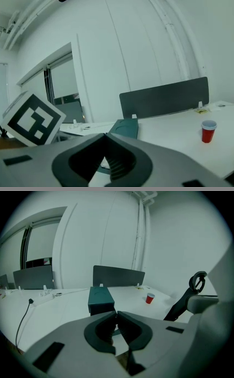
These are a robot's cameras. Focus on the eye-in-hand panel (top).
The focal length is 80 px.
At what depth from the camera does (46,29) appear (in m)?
0.957

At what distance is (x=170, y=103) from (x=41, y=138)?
76.6 centimetres

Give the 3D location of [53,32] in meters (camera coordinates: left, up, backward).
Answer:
(0.988, 0.996, -0.925)

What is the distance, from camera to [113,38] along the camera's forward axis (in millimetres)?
779

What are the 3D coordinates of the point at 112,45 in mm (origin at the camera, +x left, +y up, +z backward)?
(40, 493, -788)

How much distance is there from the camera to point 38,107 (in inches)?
3.09

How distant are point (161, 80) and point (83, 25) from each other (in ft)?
3.637

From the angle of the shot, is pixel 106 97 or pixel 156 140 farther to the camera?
pixel 106 97

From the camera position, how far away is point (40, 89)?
1228 millimetres

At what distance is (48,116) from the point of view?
87 mm

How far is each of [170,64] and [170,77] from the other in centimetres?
12.5

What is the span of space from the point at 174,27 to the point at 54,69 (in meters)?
1.723

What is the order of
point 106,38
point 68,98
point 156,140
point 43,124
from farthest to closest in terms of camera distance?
1. point 68,98
2. point 106,38
3. point 156,140
4. point 43,124

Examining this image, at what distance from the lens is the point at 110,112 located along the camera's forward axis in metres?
0.845

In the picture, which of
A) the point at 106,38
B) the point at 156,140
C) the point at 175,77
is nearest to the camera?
the point at 156,140

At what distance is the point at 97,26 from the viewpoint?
799mm

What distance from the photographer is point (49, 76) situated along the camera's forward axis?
117.9cm

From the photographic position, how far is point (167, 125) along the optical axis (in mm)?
499

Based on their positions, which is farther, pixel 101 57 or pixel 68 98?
pixel 68 98

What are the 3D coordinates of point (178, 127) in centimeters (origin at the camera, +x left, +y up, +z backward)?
(-38.6, -20.3, -44.0)

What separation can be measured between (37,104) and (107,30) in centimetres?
99.5

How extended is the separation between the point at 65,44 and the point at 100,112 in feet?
3.308
